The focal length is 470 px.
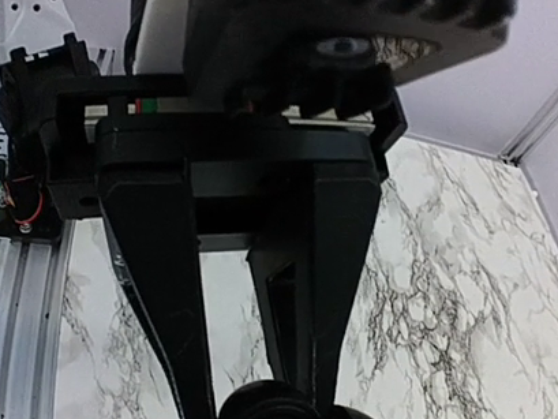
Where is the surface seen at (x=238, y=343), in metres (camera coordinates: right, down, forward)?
(-0.037, 0.120, 0.409)

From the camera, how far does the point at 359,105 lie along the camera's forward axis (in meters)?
0.083

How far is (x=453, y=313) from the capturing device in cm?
51.6

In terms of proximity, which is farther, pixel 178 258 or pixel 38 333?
pixel 38 333

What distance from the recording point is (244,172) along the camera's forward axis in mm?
115

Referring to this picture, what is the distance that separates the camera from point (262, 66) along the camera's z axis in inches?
2.58

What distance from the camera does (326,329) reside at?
0.371 ft

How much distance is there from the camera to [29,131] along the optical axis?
344mm

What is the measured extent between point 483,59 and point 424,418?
1.751 feet

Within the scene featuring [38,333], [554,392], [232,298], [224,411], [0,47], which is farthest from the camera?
[554,392]

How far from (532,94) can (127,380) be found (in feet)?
2.500

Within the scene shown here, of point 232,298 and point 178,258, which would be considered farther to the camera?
point 232,298

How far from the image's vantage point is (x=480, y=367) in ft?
1.576

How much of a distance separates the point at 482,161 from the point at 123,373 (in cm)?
64.4

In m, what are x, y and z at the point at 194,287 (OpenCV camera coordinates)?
(-0.019, 0.017, 0.103)

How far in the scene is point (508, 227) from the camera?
0.656 metres

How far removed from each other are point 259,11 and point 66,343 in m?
0.379

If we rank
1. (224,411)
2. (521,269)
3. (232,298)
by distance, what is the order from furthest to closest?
(521,269)
(232,298)
(224,411)

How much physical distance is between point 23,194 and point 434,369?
450mm

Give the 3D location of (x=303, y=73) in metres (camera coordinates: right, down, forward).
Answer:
(0.004, -0.020, 0.069)

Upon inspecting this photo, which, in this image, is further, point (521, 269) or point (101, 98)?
point (521, 269)

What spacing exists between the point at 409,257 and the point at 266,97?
495 mm

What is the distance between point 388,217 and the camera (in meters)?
0.574
